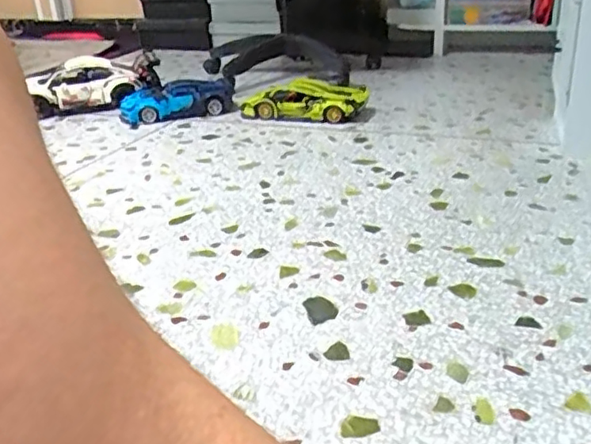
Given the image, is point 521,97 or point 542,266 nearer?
point 542,266

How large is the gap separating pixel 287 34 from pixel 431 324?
174.6cm

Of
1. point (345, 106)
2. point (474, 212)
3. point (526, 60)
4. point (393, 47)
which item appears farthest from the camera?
point (393, 47)

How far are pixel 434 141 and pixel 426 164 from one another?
0.15 metres

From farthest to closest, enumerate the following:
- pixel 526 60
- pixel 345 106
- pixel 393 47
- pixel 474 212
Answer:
1. pixel 393 47
2. pixel 526 60
3. pixel 345 106
4. pixel 474 212

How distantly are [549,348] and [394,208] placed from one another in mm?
445

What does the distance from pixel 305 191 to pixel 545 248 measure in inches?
18.49

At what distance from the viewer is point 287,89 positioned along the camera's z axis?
174.8 cm

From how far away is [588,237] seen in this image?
98.9 centimetres

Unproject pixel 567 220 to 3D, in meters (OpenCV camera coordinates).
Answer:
(0.461, -0.003, 1.049)

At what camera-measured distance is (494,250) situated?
37.94 inches

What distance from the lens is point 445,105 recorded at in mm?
1787

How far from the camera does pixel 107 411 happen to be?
89mm

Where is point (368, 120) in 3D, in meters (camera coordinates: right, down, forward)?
(0.208, -0.289, 1.757)

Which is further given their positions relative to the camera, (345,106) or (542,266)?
(345,106)

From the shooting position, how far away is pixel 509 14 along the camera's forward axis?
93.73 inches

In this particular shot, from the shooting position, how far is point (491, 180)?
48.52 inches

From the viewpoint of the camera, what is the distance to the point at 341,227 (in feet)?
3.54

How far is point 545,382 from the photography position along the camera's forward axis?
0.68 m

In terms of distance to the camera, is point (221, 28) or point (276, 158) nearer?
point (276, 158)

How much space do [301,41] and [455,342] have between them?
5.675 feet

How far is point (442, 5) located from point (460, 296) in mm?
1761

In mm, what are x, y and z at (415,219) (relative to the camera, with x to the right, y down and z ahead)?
(211, -5, 1088)
